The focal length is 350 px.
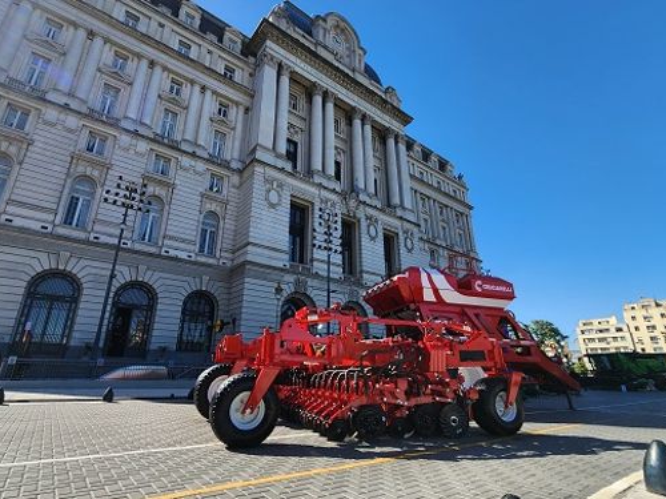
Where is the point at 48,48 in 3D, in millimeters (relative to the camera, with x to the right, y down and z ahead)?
(-18156, -12825, 21534)

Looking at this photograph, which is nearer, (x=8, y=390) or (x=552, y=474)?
(x=552, y=474)

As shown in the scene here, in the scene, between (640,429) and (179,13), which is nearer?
(640,429)

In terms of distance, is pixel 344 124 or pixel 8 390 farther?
pixel 344 124

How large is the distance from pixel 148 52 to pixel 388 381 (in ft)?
96.7

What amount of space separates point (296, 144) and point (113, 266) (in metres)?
19.2

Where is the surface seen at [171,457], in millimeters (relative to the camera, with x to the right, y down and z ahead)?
(-2257, 2886, 4766)

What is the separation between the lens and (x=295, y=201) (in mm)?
28271

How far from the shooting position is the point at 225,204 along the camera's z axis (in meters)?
25.6

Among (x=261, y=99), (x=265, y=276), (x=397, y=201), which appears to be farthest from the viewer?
(x=397, y=201)

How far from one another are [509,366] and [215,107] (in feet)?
89.2

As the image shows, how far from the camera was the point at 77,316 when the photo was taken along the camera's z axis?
18.2m

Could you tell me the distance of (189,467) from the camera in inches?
170

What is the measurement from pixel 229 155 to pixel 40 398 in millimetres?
21338

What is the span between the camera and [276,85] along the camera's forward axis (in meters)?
30.1

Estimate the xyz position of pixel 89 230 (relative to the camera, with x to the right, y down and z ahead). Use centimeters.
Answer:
(-1405, -108, 1959)

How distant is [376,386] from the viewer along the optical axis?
644cm

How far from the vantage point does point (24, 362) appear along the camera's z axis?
13.9 metres

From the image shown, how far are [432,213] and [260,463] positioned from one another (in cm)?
4711

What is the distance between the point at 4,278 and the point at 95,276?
12.4ft

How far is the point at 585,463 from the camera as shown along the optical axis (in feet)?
17.1

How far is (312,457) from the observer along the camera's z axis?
5.16 meters

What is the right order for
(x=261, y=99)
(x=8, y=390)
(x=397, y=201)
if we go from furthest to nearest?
(x=397, y=201) → (x=261, y=99) → (x=8, y=390)
